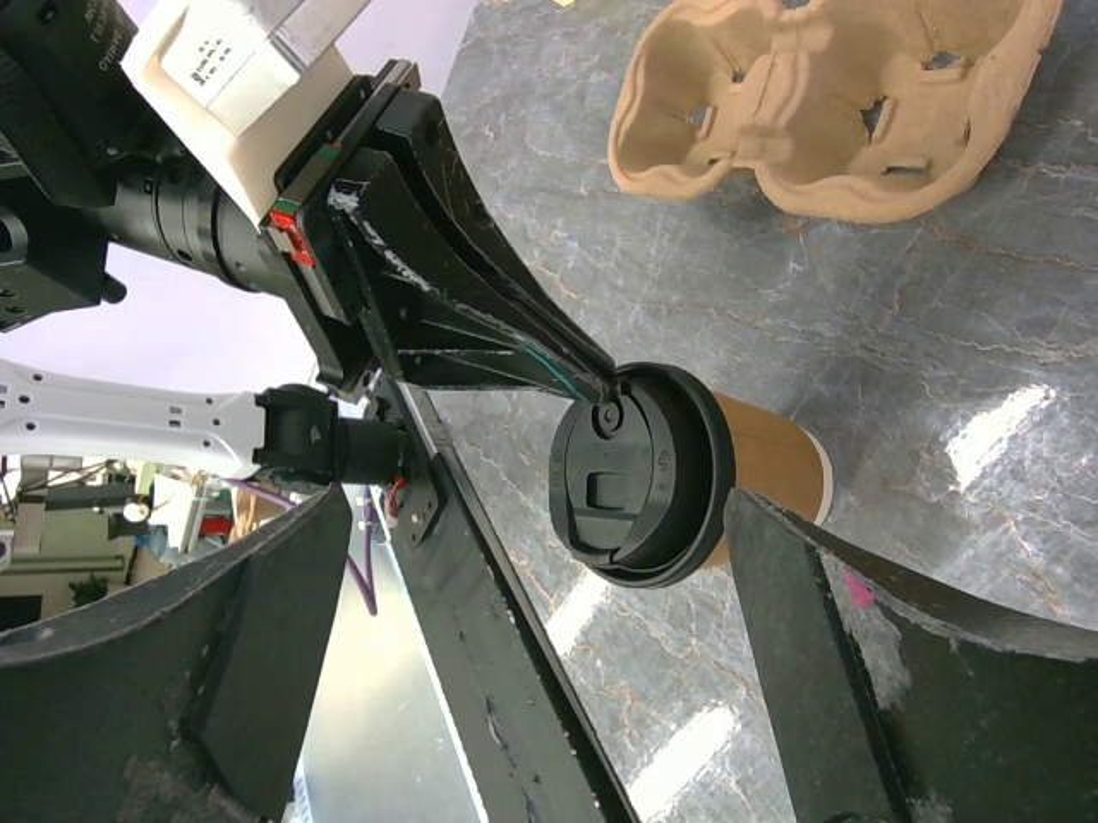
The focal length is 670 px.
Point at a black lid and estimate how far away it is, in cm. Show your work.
Location: (642, 467)
Edge pixels: (641, 364), (641, 587)
Apparent size = 587 - 364 = 223 px
Actual size ≈ 8.4 cm
Depth = focal length × actual size / apparent size = 670 × 8.4 / 223 = 25.2 cm
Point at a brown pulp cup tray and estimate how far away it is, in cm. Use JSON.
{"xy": [867, 110], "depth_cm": 30.2}
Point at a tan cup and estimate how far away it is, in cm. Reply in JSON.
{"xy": [783, 463], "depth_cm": 27.2}
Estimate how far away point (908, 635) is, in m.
0.08
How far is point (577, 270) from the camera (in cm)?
47.0
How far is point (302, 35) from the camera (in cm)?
14.4
